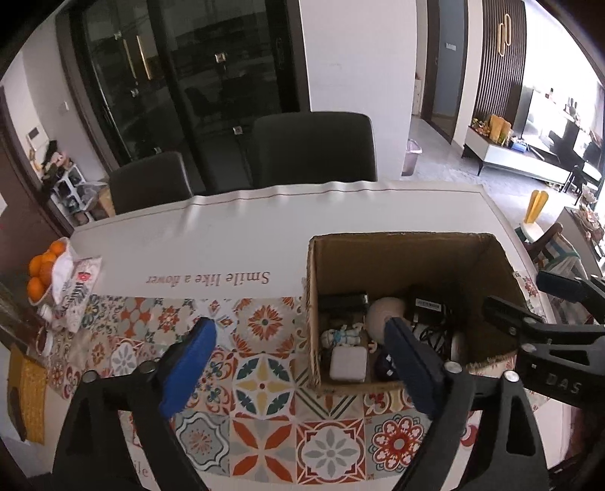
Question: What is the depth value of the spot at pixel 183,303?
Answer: 14.8 in

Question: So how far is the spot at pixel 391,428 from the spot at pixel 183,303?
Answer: 15.4 in

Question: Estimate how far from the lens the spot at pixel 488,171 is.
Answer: 70.1 in

